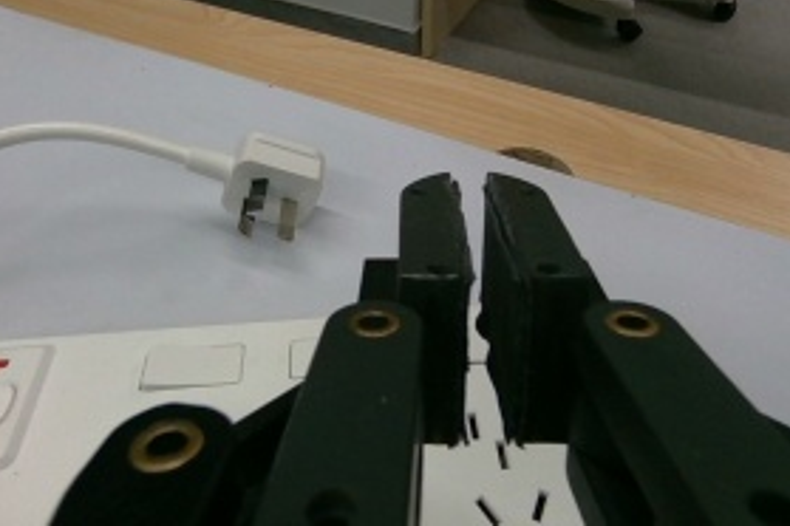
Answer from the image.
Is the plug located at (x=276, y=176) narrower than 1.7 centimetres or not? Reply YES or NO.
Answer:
NO.
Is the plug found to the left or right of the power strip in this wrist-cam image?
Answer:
right
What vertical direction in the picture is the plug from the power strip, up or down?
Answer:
up
